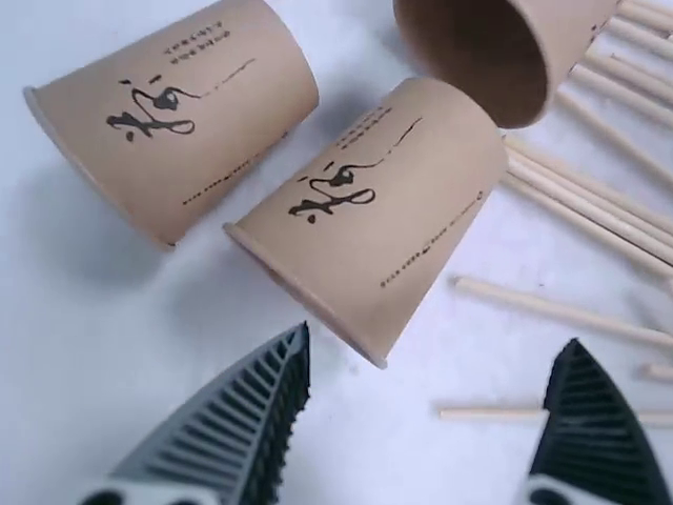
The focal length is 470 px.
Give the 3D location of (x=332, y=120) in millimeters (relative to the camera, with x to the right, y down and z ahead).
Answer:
(-2, -61, 218)

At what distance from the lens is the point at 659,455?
0.187 m

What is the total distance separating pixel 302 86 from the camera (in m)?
0.182

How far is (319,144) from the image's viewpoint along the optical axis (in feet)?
0.712

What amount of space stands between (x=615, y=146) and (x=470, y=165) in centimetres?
8.8

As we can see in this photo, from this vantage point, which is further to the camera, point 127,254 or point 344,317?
point 127,254

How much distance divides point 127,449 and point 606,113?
25.2cm

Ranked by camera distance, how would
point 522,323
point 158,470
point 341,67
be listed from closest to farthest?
point 158,470, point 522,323, point 341,67

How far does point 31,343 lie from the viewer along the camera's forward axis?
0.213m

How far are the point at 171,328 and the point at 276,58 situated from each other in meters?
0.121

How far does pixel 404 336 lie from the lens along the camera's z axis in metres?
0.200

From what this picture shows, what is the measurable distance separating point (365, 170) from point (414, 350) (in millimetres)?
85

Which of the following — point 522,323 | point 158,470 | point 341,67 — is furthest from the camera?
point 341,67

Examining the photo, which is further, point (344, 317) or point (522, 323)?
point (522, 323)

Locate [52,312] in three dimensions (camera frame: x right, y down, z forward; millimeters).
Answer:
(-128, 27, 215)

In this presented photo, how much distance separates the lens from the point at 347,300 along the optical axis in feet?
0.463

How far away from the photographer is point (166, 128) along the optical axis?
159 millimetres

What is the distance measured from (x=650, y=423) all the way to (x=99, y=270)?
9.46 inches

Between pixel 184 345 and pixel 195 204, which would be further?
pixel 184 345

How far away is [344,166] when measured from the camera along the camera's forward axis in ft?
0.508

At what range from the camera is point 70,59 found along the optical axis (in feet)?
0.767

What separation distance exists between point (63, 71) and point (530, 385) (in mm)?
259

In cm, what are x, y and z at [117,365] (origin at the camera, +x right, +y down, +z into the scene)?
(-9.6, 4.9, 20.8)
